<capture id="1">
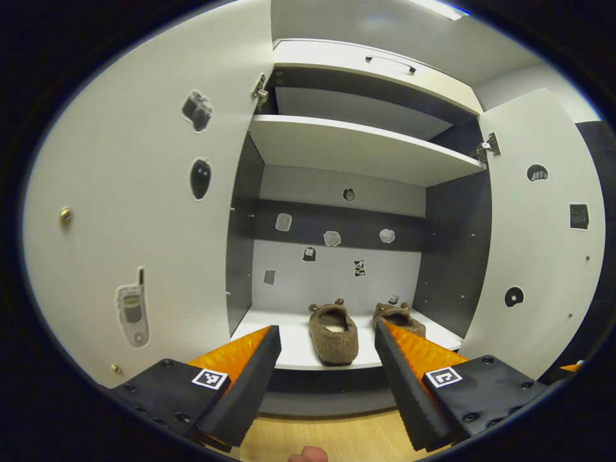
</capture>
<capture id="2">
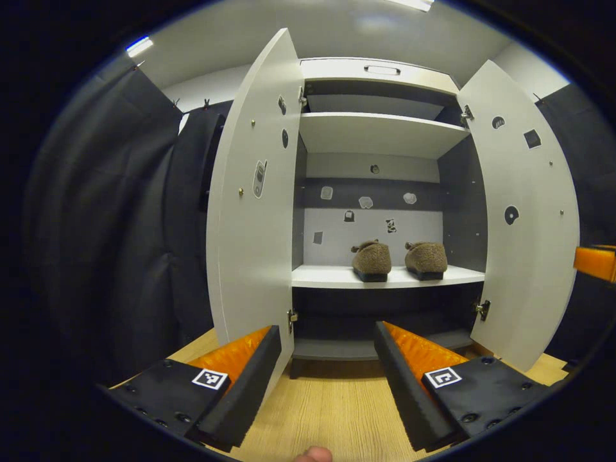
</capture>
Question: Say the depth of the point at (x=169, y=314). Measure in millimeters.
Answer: 717

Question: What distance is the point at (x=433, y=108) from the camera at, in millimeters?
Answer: 507

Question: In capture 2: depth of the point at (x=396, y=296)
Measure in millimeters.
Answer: 658

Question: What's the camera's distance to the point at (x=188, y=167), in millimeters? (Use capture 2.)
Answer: 882

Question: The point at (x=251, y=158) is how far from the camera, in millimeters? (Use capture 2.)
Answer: 230

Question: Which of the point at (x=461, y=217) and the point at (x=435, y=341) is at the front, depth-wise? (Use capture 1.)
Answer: point at (x=435, y=341)

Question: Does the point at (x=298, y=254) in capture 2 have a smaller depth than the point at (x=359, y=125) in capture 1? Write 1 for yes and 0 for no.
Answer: 0

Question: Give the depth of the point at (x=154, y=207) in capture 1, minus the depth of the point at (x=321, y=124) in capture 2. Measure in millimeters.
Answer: -392

